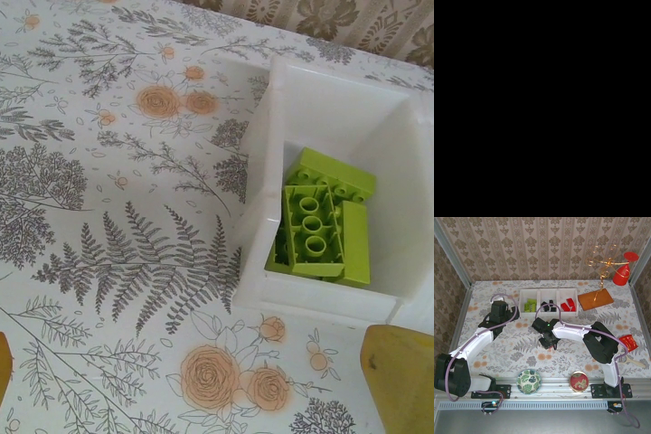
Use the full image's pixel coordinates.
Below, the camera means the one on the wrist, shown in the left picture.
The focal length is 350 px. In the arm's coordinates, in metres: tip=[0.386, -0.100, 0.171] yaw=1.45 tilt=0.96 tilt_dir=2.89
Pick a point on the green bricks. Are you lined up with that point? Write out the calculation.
Green bricks: at (320, 227)
Where the gripper would land if it went straight down: (140, 381)
Error right in the picture ≈ 0.114 m
Error up in the picture ≈ 0.092 m
Picture right, in the arm's axes = (cos(yaw), sin(yaw)) = (cos(1.45), sin(1.45)) = (0.121, 0.993)
Picture up, in the arm's axes = (-sin(yaw), cos(yaw)) = (-0.993, 0.121)
Move = error right × picture right + error up × picture up = 0.114 × (0.121, 0.993) + 0.092 × (-0.993, 0.121) = (-0.078, 0.124) m
Goal = tip + move = (0.386, -0.100) + (-0.078, 0.124) = (0.308, 0.024) m
Length of the move = √((-0.078)² + 0.124²) = 0.146 m
Lined up (within 0.02 m)? 0.146 ≥ 0.02, so no
